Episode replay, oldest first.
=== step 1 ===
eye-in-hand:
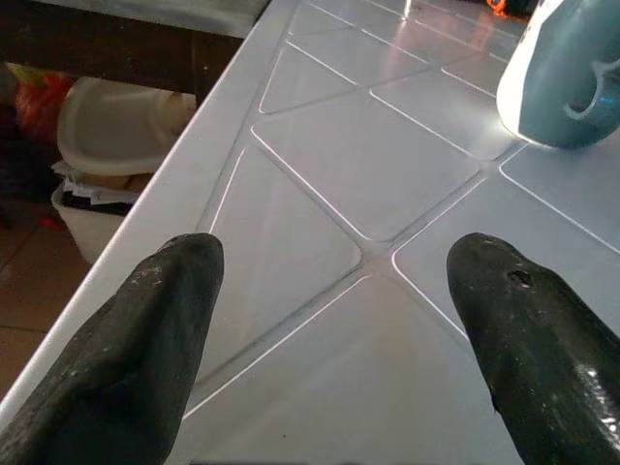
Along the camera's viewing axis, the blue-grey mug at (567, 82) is 21 cm out.
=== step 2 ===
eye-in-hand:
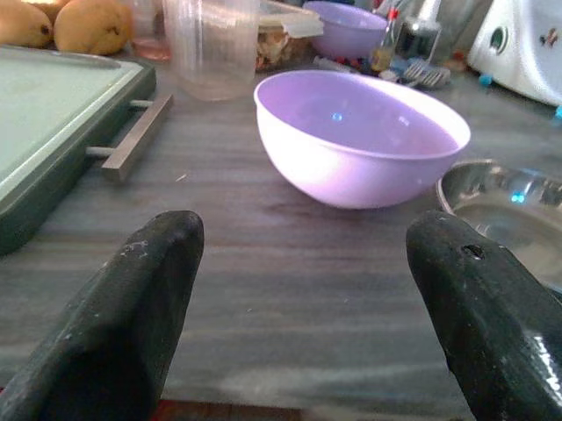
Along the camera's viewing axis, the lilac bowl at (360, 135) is 28 cm out.
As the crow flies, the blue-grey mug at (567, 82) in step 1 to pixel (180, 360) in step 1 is 23 cm.
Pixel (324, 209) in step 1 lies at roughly 16 cm from the camera.
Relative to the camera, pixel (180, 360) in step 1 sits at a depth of 7 cm.
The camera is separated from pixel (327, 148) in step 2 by 18 cm.
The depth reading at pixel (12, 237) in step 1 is 99 cm.
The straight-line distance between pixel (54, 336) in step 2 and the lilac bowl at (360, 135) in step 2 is 26 cm.
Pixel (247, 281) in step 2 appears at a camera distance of 18 cm.
